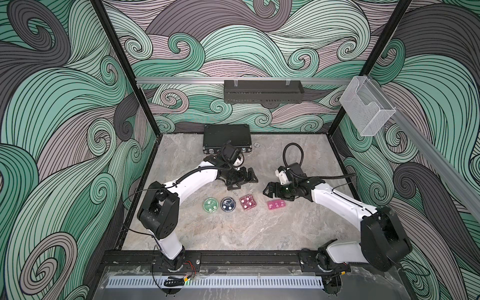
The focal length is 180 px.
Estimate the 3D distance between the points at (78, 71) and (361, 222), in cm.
100.1
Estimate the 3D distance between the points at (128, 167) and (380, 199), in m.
1.260
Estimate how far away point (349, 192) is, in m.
0.961
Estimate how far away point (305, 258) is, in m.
0.751
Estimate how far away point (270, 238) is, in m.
0.812
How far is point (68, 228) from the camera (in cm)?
61.3
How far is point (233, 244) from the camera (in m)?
0.800
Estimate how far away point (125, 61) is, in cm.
88.3
